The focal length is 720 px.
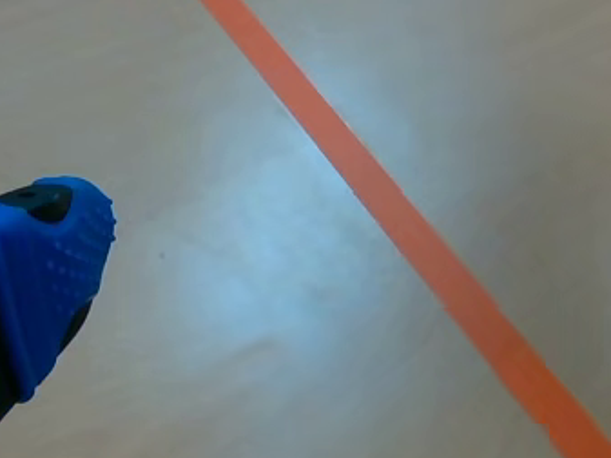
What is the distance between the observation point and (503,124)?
351mm

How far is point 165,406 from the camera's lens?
0.904 ft

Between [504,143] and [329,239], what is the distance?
104 millimetres

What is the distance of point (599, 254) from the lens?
0.32 metres

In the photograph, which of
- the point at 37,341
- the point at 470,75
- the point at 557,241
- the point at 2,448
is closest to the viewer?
the point at 37,341

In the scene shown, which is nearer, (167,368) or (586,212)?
(167,368)

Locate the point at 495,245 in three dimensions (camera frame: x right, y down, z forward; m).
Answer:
(0.085, 0.007, 0.318)

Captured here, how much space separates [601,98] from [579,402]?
0.16 m

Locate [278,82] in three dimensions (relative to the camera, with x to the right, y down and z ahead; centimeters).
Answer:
(-1.4, -7.4, 35.5)

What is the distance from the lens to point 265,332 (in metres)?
0.29

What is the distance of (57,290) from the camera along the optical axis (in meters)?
0.10

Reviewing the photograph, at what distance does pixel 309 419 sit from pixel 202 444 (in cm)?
4.1

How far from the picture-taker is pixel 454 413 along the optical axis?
0.921 ft

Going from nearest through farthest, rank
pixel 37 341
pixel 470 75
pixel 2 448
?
1. pixel 37 341
2. pixel 2 448
3. pixel 470 75

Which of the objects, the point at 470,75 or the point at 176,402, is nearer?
the point at 176,402

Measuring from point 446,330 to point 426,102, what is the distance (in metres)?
0.12

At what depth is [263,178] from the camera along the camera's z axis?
0.33m

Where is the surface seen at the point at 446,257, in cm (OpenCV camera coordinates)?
(6.2, 1.2, 31.3)

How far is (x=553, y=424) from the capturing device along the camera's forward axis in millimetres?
280

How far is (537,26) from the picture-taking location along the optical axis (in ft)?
1.27

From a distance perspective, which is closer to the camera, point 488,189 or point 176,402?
point 176,402

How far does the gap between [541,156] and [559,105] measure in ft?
0.12

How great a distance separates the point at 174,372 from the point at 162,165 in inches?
3.81
